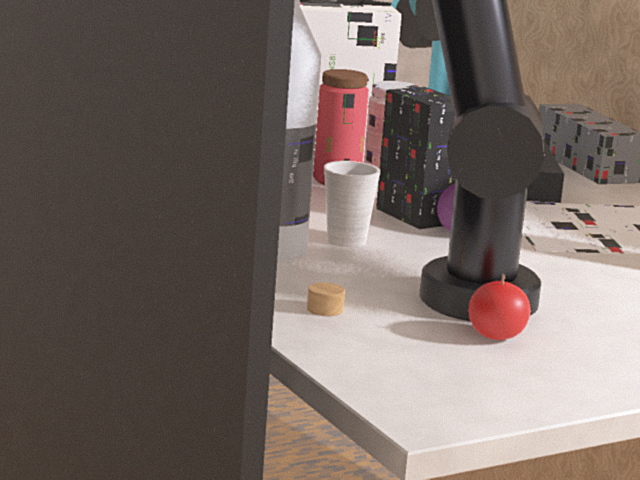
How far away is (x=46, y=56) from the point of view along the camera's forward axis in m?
1.511

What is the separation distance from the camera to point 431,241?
186.7cm

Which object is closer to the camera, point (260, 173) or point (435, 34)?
point (260, 173)

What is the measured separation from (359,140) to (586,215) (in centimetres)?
31.6

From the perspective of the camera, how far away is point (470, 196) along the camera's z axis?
5.254 feet

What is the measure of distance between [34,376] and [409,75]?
3985 mm

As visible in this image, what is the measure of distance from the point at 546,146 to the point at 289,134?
60.1cm

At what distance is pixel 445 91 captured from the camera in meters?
2.320

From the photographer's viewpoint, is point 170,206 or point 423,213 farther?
point 423,213

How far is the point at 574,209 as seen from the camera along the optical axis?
2045 millimetres

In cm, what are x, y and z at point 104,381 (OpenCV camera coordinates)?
(-20.4, 13.4, 145.2)

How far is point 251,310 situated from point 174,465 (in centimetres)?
22.3

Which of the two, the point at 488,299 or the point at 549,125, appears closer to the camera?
the point at 488,299

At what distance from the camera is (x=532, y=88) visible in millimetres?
2533

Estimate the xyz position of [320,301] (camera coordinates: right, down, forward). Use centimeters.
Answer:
(0.1, 6.4, 159.1)

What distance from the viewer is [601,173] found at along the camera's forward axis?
2.172 m

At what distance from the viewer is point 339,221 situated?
1811 mm

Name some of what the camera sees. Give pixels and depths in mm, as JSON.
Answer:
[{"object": "cylinder", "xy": [325, 299], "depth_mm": 1589}, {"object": "cup", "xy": [349, 201], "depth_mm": 1798}]
